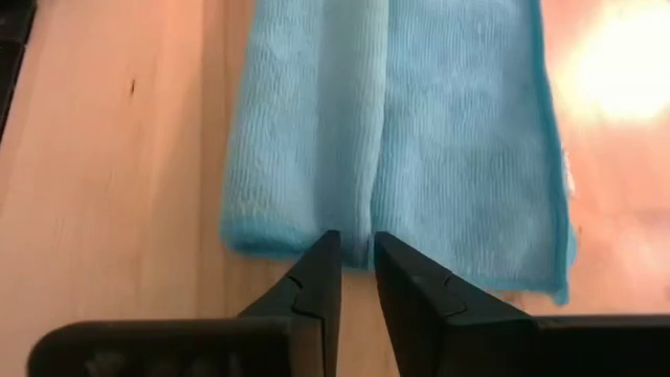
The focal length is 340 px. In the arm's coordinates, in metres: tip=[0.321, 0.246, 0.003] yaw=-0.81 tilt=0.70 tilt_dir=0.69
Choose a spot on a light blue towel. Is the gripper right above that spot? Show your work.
Light blue towel: at (394, 139)
Spot straight below the gripper: (365, 247)
Offset right in the image ~ 0.013 m
Offset up in the image ~ 0.041 m
Image right, in the arm's axes = (cos(yaw), sin(yaw)) = (cos(-0.81), sin(-0.81)) = (0.689, -0.724)
Image up, in the arm's axes = (-sin(yaw), cos(yaw)) = (0.724, 0.689)
Move = offset right * image right + offset up * image up = 0.013 * (0.689, -0.724) + 0.041 * (0.724, 0.689) = (0.039, 0.019) m
Target = tip + move = (0.321, 0.246) + (0.039, 0.019) = (0.360, 0.265) m
Distance to move = sqrt(0.039**2 + 0.019**2) = 0.043 m
Lined up (within 0.02 m)? 0.043 >= 0.02, so no
